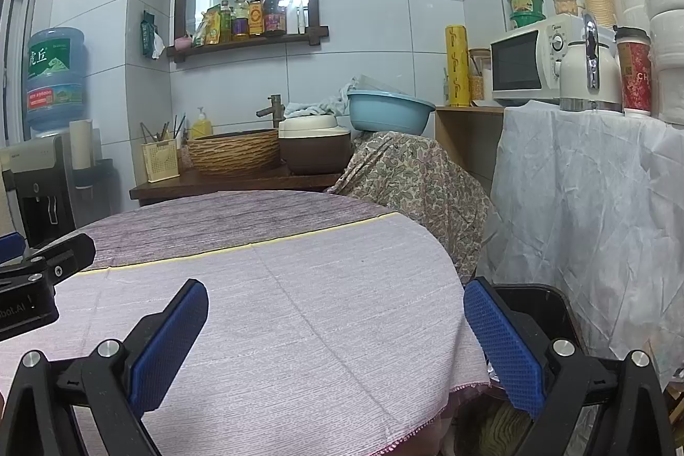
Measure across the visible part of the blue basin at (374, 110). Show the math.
Real span ≈ 29.3 cm
Edge pixels: (349, 109), (429, 115)
Span in the image = √((429 − 349)² + (115 − 109)²) = 80 px
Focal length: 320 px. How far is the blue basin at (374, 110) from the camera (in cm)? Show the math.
Distance = focal length × real span / span in the image = 320 × 29.3 / 80 = 117.2 cm
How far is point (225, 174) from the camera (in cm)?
108.2
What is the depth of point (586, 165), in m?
0.50
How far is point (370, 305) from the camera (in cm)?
33.3
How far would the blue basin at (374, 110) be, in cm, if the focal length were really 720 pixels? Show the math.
Distance = focal length × real span / span in the image = 720 × 29.3 / 80 = 263.7 cm
